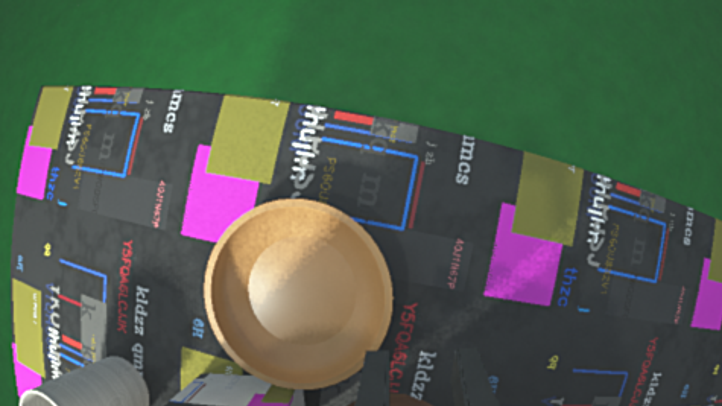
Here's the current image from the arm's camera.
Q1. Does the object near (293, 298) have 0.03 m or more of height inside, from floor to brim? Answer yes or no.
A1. no

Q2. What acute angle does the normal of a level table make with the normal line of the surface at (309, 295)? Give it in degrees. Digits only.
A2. 0

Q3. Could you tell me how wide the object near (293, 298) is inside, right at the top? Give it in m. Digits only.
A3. 0.10

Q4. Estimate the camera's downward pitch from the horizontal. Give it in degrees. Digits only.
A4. 86

